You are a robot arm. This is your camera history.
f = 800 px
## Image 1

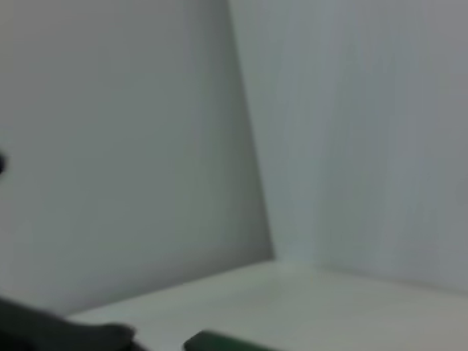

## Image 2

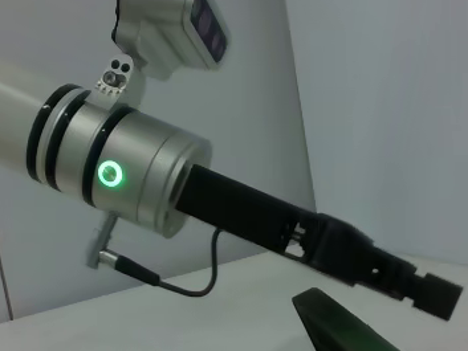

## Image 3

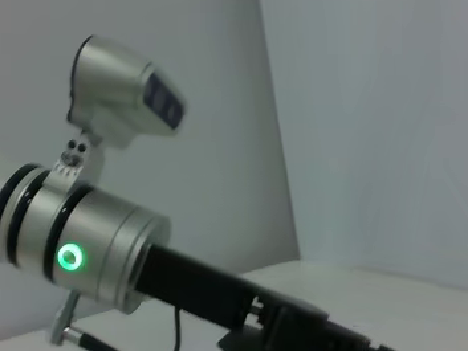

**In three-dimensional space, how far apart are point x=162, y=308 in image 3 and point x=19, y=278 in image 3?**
around 153 mm

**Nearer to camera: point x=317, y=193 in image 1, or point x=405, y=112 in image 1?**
point x=405, y=112 in image 1

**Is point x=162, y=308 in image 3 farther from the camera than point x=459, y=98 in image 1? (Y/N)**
Y

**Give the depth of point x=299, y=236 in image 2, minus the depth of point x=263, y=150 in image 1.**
-560 mm

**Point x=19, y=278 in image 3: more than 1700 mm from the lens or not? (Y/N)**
N

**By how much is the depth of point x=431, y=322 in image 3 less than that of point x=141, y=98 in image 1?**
225 mm

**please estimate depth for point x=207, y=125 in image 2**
around 911 mm

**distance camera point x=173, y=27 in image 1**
around 917 mm

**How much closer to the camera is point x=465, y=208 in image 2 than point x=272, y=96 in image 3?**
215 mm

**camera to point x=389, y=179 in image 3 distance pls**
around 800 mm

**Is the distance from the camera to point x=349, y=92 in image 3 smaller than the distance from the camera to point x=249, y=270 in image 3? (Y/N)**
Y

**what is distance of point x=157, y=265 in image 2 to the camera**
around 894 mm

